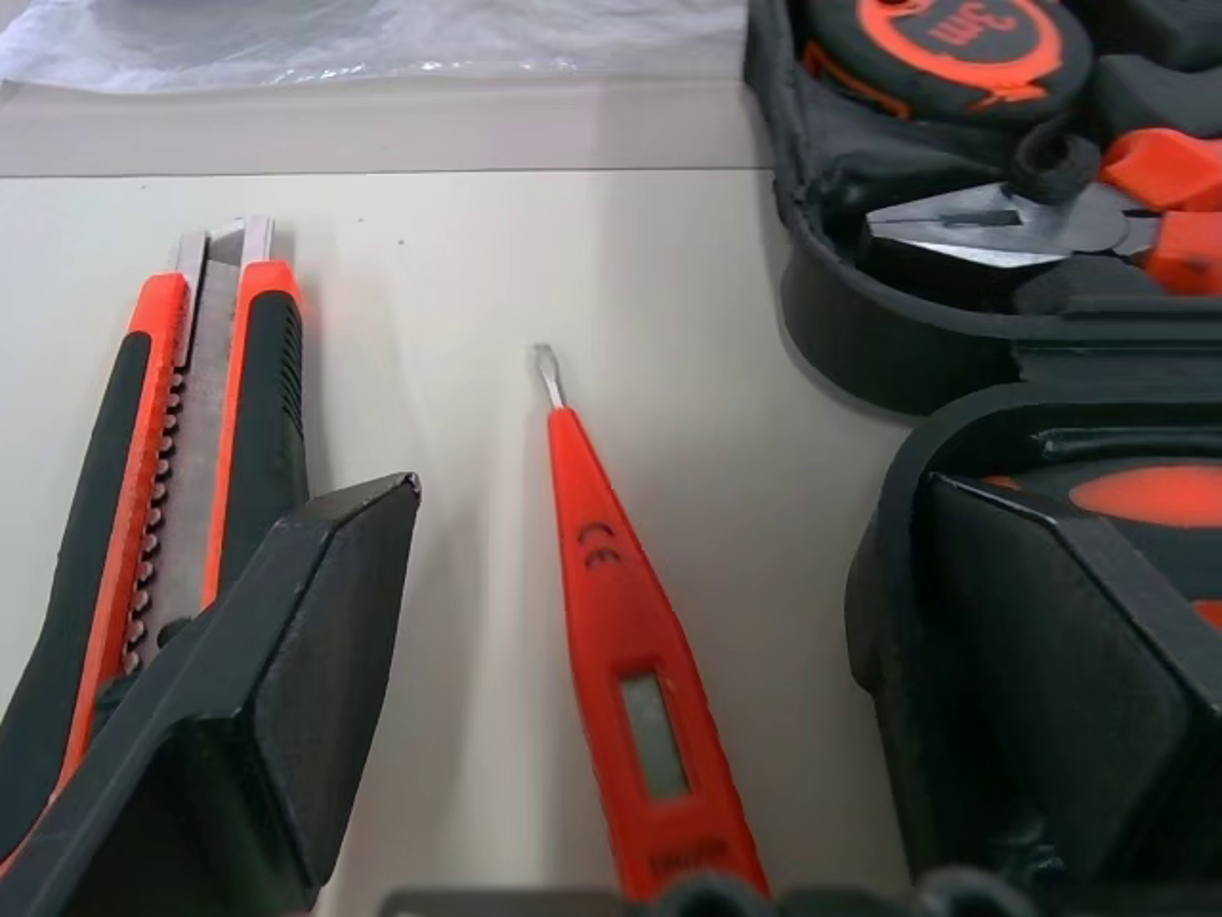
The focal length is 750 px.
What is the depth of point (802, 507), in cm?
13.0
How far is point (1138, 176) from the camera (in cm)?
14.2
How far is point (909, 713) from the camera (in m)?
0.087
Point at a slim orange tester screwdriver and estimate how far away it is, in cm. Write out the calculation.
Pixel: (623, 660)
Opposite edges: (567, 648), (674, 613)
Size in the image = sqrt((674 - 567)^2 + (648 - 613)^2) = 113 px
Physical size ≈ 1.6 cm
Depth = focal length * physical size / size in the image = 750 * 1.6 / 113 = 10.6 cm
